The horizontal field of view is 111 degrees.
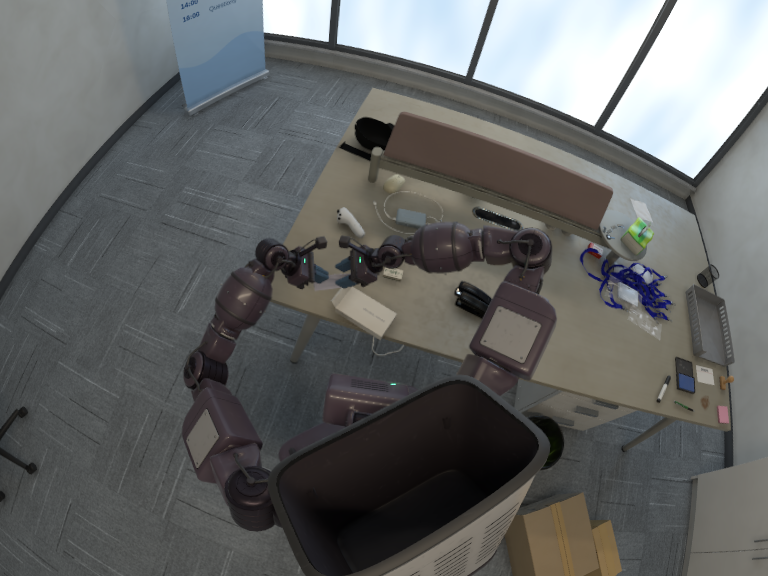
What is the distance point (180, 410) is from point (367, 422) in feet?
4.97

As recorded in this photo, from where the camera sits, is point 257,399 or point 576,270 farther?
point 257,399

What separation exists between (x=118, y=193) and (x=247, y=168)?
0.94 metres

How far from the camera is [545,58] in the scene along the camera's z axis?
8.689 feet

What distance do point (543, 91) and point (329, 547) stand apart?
348.0 centimetres

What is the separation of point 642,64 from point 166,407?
13.062ft

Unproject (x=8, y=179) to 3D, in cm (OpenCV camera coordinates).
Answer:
(-227.7, -65.8, 156.8)

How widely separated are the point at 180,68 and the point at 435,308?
101.47 inches

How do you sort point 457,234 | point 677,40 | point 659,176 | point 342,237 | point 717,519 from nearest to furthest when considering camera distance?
1. point 457,234
2. point 342,237
3. point 717,519
4. point 677,40
5. point 659,176

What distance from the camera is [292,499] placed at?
0.50 meters

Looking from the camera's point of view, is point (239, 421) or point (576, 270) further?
point (576, 270)

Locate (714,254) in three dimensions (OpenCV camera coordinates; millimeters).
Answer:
(2868, -291, 2592)

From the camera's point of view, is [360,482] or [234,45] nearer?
[360,482]

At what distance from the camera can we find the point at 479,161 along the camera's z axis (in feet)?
4.27

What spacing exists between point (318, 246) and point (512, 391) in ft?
4.74

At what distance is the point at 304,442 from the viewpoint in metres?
0.70

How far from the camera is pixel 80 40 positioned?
1.68 metres

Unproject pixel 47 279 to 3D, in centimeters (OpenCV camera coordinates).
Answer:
(-210.3, -5.3, 185.0)

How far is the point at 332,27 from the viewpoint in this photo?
2.85 metres

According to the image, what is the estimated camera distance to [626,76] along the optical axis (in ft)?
8.05

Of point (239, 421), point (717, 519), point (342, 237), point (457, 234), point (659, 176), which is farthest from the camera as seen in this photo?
point (659, 176)

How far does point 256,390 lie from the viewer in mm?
1781

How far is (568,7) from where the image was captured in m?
2.22
